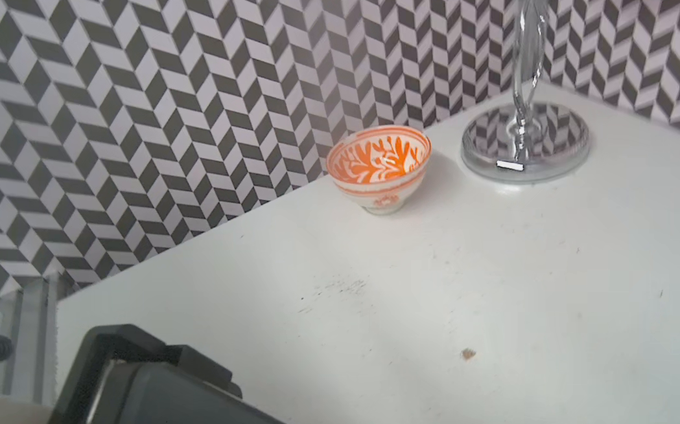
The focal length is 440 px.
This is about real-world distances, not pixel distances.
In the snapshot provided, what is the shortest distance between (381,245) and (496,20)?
0.385m

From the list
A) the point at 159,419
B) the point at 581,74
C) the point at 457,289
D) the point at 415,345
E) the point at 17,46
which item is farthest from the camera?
the point at 581,74

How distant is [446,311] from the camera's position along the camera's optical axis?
0.369m

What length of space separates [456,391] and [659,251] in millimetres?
231

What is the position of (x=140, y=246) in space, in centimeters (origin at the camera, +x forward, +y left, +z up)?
(55.2, 24.8, -4.5)

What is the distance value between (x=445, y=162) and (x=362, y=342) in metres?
0.287

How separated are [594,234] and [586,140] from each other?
0.467 feet

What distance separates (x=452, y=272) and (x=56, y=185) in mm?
431

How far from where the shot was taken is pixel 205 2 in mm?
488

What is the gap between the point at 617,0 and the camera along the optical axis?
55.9 cm

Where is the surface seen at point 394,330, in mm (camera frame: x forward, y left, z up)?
(363, -49, -97)

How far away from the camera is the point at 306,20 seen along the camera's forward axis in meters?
0.539

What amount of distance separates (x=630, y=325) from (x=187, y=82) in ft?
1.581

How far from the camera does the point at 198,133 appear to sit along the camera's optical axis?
532mm

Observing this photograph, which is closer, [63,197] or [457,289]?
[457,289]

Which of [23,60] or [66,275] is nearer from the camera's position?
[23,60]

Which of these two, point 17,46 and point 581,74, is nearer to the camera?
point 17,46

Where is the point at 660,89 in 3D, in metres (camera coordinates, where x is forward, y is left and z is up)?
(0.535, -0.384, 0.134)

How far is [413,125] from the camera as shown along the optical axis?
2.198 ft

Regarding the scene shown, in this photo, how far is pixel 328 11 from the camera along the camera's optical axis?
547 millimetres

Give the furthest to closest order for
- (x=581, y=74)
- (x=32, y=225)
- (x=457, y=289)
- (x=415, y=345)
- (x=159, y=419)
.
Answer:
(x=581, y=74), (x=32, y=225), (x=457, y=289), (x=415, y=345), (x=159, y=419)

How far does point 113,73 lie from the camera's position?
18.73 inches

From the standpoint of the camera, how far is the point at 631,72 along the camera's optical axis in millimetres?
564
